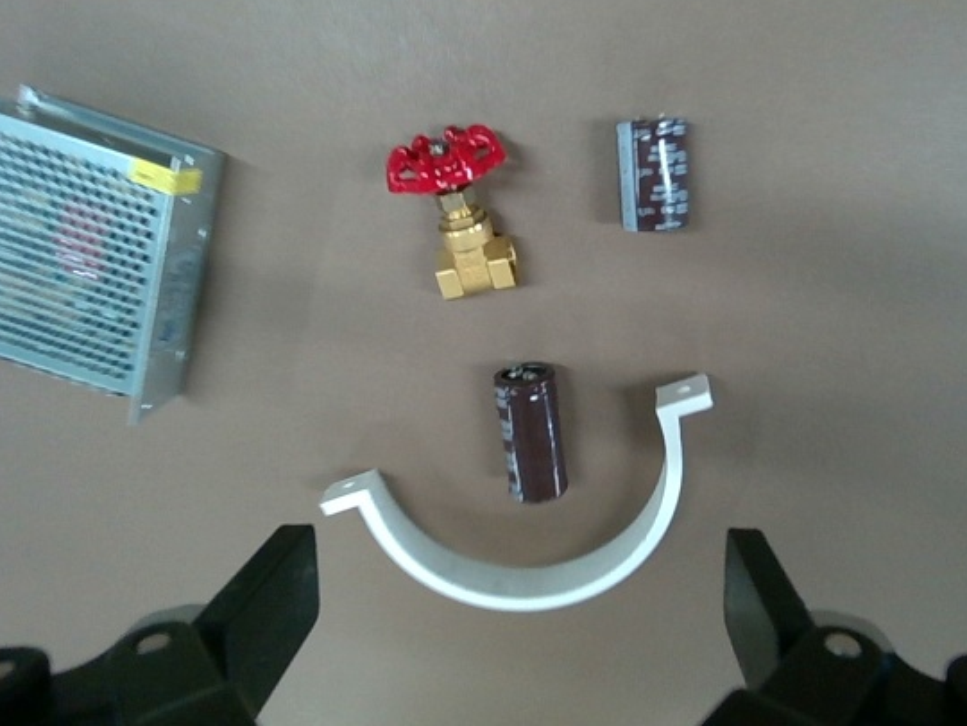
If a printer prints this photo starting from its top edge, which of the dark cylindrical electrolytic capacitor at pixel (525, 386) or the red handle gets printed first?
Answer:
the red handle
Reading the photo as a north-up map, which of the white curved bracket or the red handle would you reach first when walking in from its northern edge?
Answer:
the red handle
